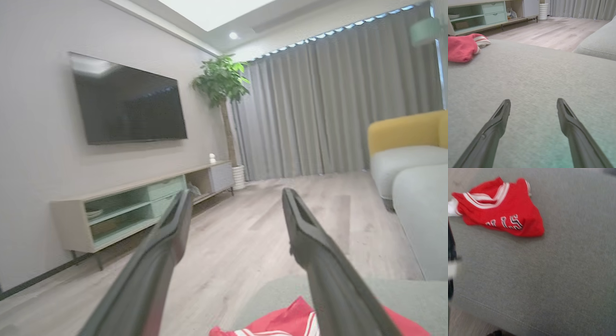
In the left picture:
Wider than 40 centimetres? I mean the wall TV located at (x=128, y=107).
yes
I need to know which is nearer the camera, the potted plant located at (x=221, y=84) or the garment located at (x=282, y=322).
the garment
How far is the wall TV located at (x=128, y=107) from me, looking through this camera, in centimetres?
approx. 211.3 centimetres
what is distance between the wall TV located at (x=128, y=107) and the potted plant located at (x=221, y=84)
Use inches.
approx. 57.2 inches
